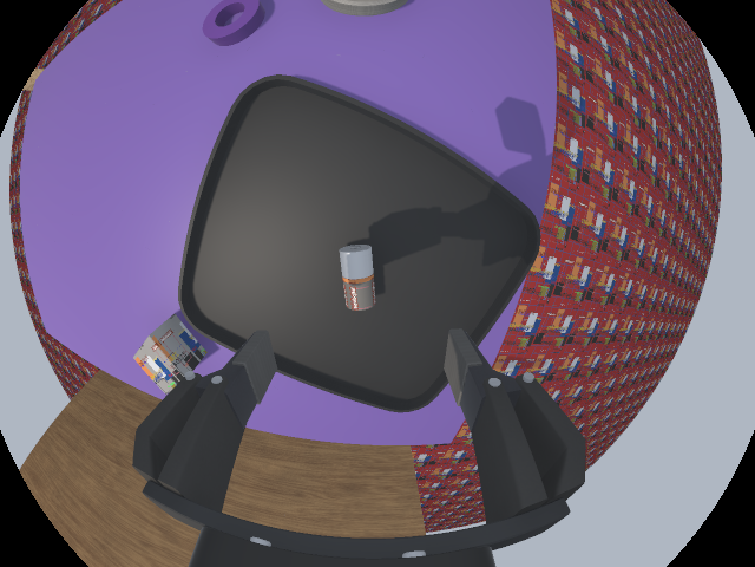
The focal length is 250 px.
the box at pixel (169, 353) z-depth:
196 millimeters
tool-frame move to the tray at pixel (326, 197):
Left: 31 millimeters; up: 75 millimeters; forward: 105 millimeters
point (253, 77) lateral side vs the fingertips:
Left
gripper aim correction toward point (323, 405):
Left: 56 millimeters; down: 166 millimeters
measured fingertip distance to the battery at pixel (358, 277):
83 millimeters
